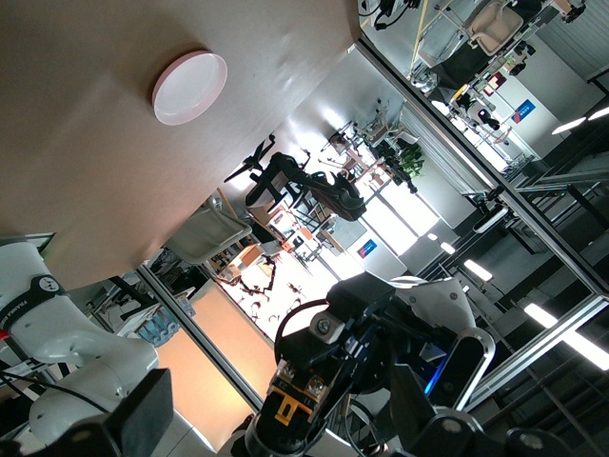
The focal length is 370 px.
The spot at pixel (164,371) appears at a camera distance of 14.5 centimetres.
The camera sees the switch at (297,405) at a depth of 29.7 centimetres.
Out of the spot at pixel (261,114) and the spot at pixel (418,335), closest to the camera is the spot at pixel (418,335).
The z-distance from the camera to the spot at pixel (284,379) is 30.5 centimetres.
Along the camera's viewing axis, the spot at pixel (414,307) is 35.3 centimetres out.
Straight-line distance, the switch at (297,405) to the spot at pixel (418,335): 12.4 centimetres.
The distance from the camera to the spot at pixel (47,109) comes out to 56.7 centimetres.
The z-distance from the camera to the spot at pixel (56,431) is 61.6 centimetres.
